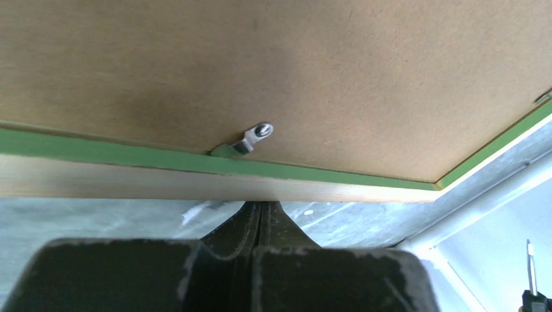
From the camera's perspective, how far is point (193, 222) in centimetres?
14.8

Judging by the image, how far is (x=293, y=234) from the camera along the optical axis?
0.08 m

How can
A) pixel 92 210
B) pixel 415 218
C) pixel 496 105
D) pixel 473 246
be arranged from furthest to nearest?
pixel 473 246 > pixel 415 218 > pixel 496 105 > pixel 92 210

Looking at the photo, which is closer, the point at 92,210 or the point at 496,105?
the point at 92,210

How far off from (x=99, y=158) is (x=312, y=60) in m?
0.06

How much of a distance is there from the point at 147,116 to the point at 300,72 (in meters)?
0.04

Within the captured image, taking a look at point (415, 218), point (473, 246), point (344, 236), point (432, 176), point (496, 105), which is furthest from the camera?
point (473, 246)

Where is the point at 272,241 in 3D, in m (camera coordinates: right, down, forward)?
(-0.001, 0.023, 0.077)

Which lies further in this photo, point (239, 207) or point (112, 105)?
point (239, 207)

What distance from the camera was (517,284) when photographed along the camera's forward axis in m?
0.52

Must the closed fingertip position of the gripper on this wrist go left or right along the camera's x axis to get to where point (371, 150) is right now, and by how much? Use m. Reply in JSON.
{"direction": "right", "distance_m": 0.052}

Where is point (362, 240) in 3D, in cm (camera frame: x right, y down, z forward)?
(10.3, 9.8, 33.2)

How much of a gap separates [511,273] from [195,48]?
705 millimetres

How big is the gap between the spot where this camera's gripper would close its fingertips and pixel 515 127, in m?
0.17

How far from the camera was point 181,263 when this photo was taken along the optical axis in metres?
0.03

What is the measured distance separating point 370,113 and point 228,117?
0.06 metres

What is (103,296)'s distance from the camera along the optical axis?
0.099 feet

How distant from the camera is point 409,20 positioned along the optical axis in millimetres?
80

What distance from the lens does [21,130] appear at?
0.210ft

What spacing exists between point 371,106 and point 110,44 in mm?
86

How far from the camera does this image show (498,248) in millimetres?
544

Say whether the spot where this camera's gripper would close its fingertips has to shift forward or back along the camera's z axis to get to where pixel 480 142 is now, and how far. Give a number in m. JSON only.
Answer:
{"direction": "forward", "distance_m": 0.035}

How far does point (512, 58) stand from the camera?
0.385ft

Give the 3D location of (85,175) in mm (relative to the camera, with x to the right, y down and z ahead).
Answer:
(-50, 5, 73)

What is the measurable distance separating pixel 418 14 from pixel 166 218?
0.13 metres

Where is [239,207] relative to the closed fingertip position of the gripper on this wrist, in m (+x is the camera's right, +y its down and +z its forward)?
(-0.013, 0.010, 0.005)

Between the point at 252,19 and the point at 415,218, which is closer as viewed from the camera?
the point at 252,19
